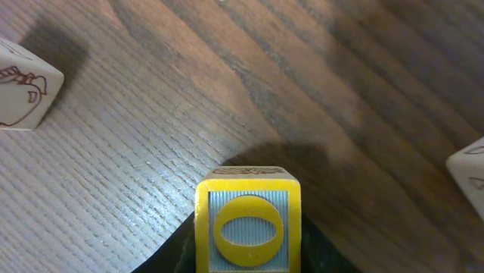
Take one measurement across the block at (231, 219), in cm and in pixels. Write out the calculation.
Physical size ≈ 3.1 cm
Opposite edges: (194, 219), (300, 219)
Size in pixels = 300 - 194 = 106 px
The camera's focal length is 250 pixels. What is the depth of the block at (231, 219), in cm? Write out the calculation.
Depth = focal length · physical size / size in pixels = 250 · 3.1 / 106 = 7.3 cm
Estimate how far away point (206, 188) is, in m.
0.072
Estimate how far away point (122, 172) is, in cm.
10.6
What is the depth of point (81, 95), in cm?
10.8
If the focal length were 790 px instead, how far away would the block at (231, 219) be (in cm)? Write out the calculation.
Depth = focal length · physical size / size in pixels = 790 · 3.1 / 106 = 23.1 cm
